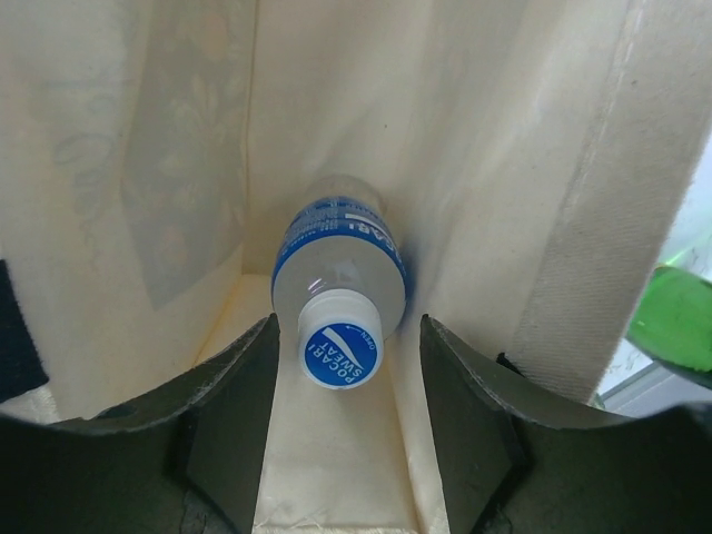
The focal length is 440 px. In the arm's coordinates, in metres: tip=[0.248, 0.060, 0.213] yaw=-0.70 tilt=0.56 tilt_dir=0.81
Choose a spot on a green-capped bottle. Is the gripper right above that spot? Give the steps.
Green-capped bottle: pixel (671, 325)
Spot straight below the gripper: (348, 328)
Gap right in the picture ≈ 0.221 m
Gap up in the picture ≈ -0.060 m
Picture right, in the arm's axes = (cos(yaw), sin(yaw)) = (cos(-0.70), sin(-0.70)) = (0.765, -0.644)
Picture up, in the arm's axes = (-sin(yaw), cos(yaw)) = (0.644, 0.765)
Move = gap right · picture right + gap up · picture up = 0.221 · (0.765, -0.644) + (-0.060) · (0.644, 0.765) = (0.130, -0.188) m
Goal = tip + move = (0.248, 0.060) + (0.130, -0.188) = (0.378, -0.128) m
Distance to move = √(0.130² + (-0.188)²) = 0.229 m
Lined up (within 0.02 m)? 0.229 ≥ 0.02, so no
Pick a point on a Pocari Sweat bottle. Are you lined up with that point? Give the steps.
Pocari Sweat bottle: pixel (339, 273)
Spot straight below the gripper: (348, 328)
Gap right in the picture ≈ -0.003 m
Gap up in the picture ≈ 0.009 m
Picture right, in the arm's axes = (cos(yaw), sin(yaw)) = (cos(-0.70), sin(-0.70)) = (0.765, -0.644)
Picture up, in the arm's axes = (-sin(yaw), cos(yaw)) = (0.644, 0.765)
Move = gap right · picture right + gap up · picture up = -0.003 · (0.765, -0.644) + 0.009 · (0.644, 0.765) = (0.004, 0.009) m
Goal = tip + move = (0.248, 0.060) + (0.004, 0.009) = (0.252, 0.069) m
Distance to move = √(0.004² + 0.009²) = 0.010 m
Lined up (within 0.02 m)? 0.010 < 0.02, so yes
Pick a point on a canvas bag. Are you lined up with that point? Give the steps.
Canvas bag: pixel (527, 136)
Spot straight below the gripper: (348, 328)
Gap right in the picture ≈ 0.053 m
Gap up in the picture ≈ 0.063 m
Picture right, in the arm's axes = (cos(yaw), sin(yaw)) = (cos(-0.70), sin(-0.70)) = (0.765, -0.644)
Picture up, in the arm's axes = (-sin(yaw), cos(yaw)) = (0.644, 0.765)
Move = gap right · picture right + gap up · picture up = 0.053 · (0.765, -0.644) + 0.063 · (0.644, 0.765) = (0.081, 0.014) m
Goal = tip + move = (0.248, 0.060) + (0.081, 0.014) = (0.329, 0.074) m
Distance to move = √(0.081² + 0.014²) = 0.082 m
Lined up (within 0.02 m)? 0.082 ≥ 0.02, so no
